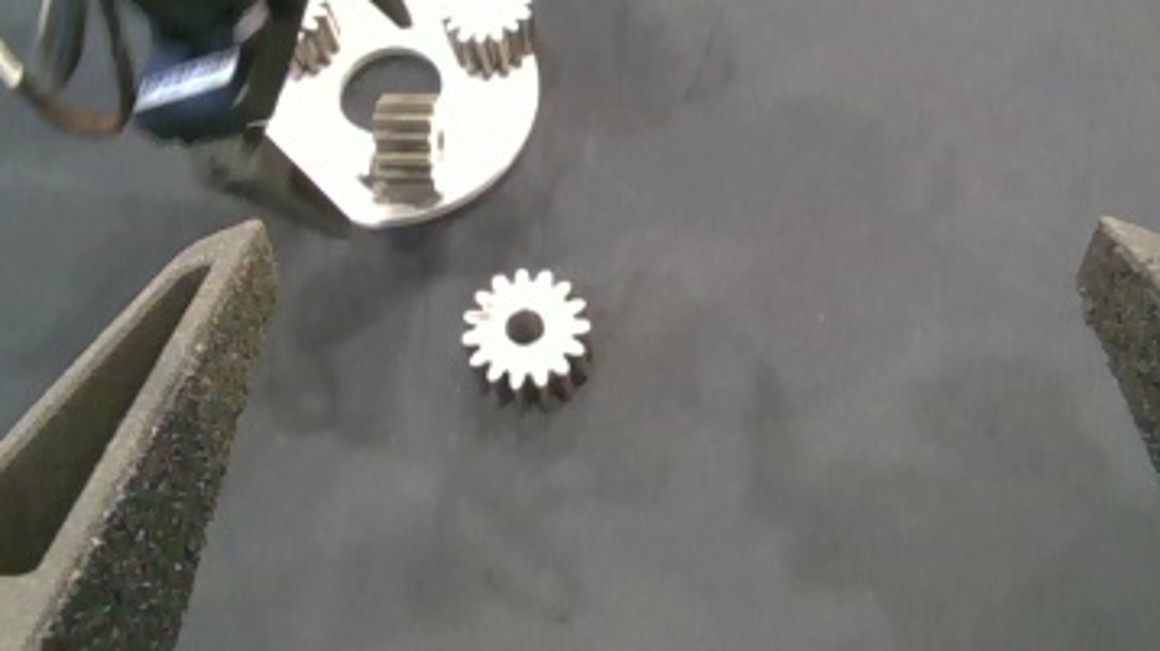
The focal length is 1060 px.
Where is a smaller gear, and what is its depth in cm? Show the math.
Location: (490, 30)
Endpoints: (445, 22), (533, 22)
Size in pixels = 533 − 445 = 88 px
True size ≈ 3.9 cm
Depth = focal length × true size / size in pixels = 1060 × 3.9 / 88 = 47.0 cm
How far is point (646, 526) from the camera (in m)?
0.411
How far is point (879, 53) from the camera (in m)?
0.487
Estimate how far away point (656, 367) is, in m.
0.435
